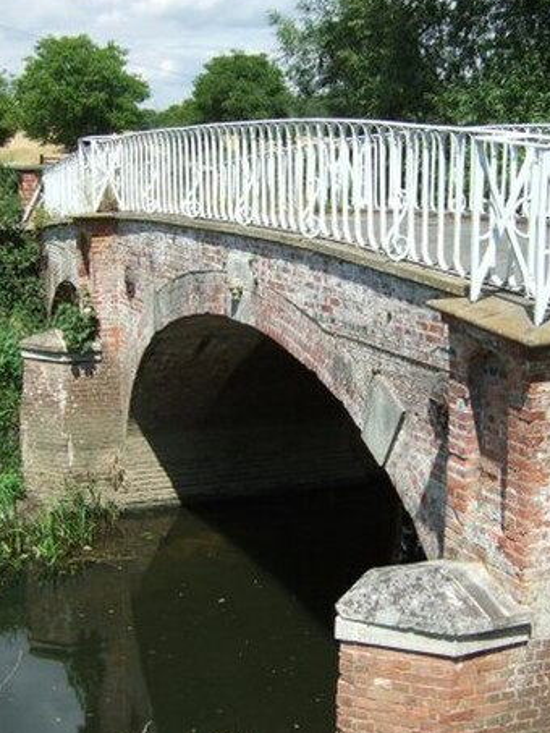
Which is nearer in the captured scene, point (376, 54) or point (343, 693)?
point (343, 693)

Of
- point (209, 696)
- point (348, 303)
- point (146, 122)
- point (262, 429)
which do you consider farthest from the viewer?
point (146, 122)

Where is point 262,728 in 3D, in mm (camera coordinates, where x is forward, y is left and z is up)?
(9161, 101, -3026)

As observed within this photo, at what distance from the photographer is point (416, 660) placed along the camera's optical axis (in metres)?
5.59

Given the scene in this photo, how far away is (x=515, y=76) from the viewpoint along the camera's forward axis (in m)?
15.0

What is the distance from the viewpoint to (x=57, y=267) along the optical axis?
55.2 ft

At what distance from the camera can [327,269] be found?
25.9 ft

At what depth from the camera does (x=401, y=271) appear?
668 cm

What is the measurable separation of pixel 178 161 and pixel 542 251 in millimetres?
6293

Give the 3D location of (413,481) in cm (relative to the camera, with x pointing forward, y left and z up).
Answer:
(701, -88, -73)

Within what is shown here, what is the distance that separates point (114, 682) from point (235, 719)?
1566 mm

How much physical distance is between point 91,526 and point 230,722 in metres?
4.53

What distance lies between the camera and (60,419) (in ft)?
45.2

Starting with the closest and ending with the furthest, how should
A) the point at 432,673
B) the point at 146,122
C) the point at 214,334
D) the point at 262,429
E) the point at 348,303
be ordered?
the point at 432,673
the point at 348,303
the point at 214,334
the point at 262,429
the point at 146,122

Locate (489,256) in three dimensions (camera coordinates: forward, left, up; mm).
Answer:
(5802, -1114, 572)

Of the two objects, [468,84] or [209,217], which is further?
[468,84]

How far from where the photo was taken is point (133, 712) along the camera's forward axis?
972 centimetres

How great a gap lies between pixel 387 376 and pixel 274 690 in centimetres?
396

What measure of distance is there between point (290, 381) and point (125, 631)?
15.3ft

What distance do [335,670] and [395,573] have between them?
4750 mm

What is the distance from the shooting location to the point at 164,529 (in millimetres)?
13966

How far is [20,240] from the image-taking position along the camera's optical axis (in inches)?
751
